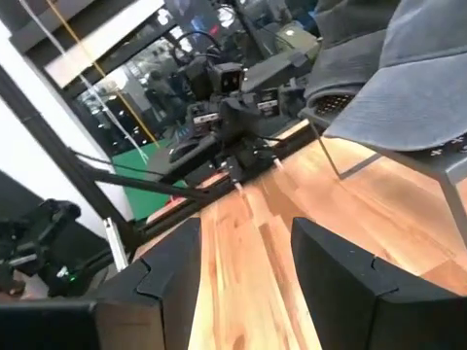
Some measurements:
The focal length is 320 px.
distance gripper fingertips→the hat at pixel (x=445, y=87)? 7.3in
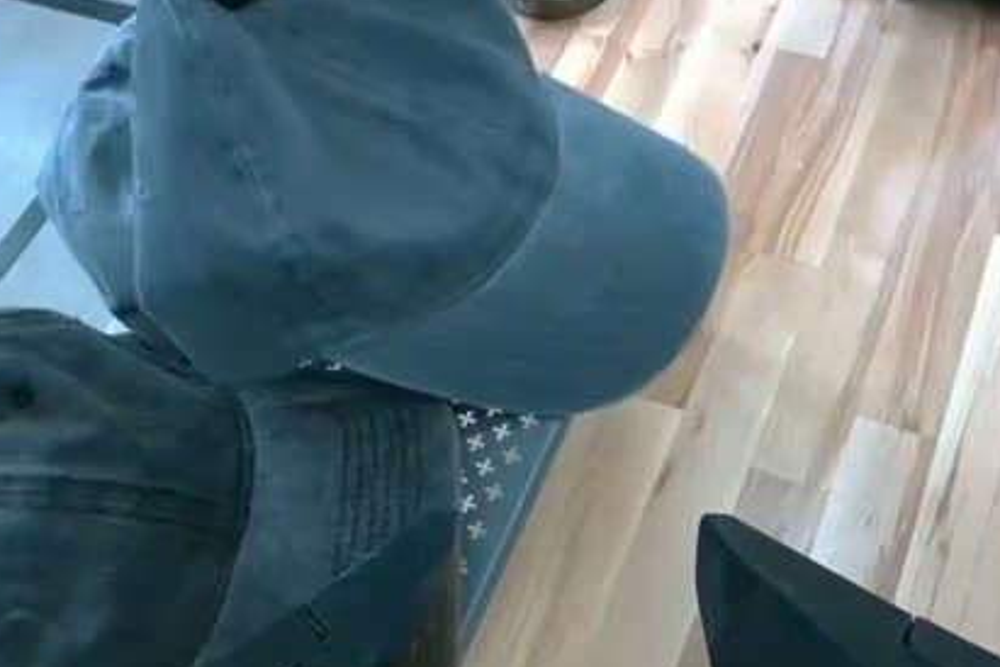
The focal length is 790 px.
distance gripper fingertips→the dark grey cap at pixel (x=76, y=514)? 7.8in
